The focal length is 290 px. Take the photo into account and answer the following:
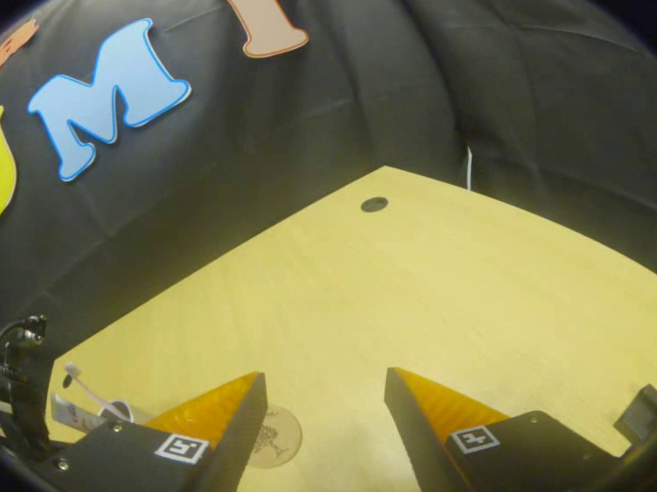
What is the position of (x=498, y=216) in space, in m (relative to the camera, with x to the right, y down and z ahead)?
(0.252, -0.056, 0.373)

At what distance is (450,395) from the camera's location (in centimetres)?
10.3

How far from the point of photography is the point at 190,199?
52.0cm

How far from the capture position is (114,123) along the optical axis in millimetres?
381

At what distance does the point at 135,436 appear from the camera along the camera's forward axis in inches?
2.23

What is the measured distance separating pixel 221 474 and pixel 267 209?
58.0 centimetres

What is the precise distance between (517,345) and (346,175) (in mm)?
541

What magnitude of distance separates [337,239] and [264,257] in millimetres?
142

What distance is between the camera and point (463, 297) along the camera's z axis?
0.277 metres

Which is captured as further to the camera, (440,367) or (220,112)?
(220,112)

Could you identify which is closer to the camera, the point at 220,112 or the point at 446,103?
the point at 220,112

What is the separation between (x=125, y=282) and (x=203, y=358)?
0.364 metres

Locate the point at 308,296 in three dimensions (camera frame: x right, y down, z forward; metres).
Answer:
(-0.025, 0.073, 0.368)

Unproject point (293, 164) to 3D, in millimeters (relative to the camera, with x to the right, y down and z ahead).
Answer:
(-69, -197, 582)

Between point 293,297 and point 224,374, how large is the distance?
15.0cm

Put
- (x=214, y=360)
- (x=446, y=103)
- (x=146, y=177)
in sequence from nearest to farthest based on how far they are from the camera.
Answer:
1. (x=214, y=360)
2. (x=146, y=177)
3. (x=446, y=103)

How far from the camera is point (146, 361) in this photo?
0.381 meters

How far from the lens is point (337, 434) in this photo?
184 mm

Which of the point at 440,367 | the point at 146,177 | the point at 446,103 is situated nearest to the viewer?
the point at 440,367

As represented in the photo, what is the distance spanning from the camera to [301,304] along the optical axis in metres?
0.358

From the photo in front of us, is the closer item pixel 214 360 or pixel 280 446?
pixel 280 446

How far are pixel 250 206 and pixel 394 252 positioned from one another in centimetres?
33.6

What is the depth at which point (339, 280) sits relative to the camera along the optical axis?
374 mm
